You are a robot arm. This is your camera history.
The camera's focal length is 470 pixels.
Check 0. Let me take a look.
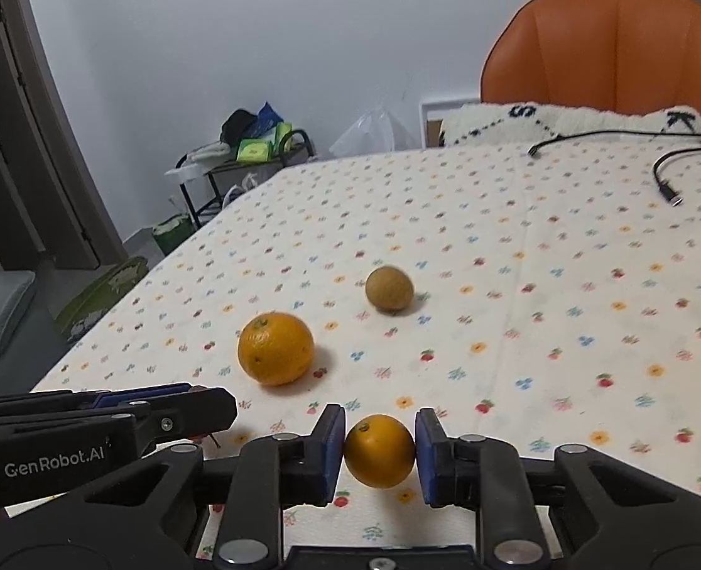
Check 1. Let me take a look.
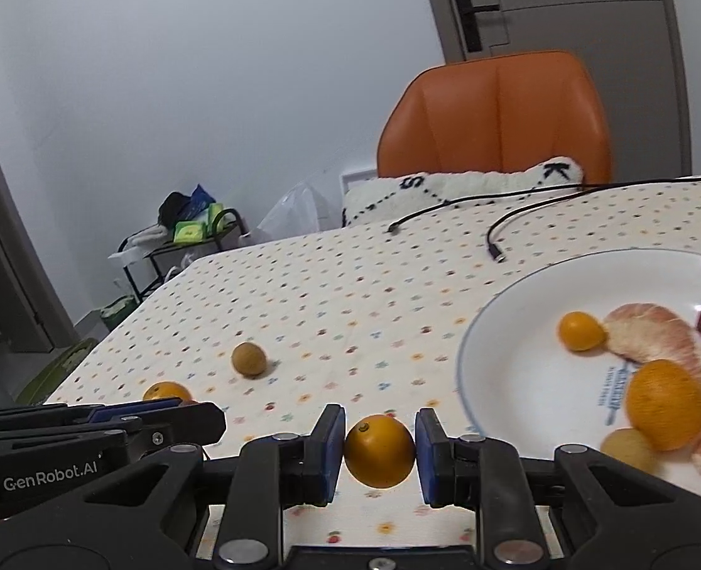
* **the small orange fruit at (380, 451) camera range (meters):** 0.122
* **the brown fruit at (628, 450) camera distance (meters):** 0.161
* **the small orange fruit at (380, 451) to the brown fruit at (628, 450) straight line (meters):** 0.115
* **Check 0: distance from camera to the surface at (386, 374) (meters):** 0.230
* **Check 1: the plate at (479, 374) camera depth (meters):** 0.234
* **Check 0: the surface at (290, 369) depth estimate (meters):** 0.232
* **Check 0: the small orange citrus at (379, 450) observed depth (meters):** 0.120
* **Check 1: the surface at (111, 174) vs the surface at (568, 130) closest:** surface at (568, 130)
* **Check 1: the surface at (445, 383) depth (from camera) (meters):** 0.282
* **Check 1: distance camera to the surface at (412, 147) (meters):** 0.915
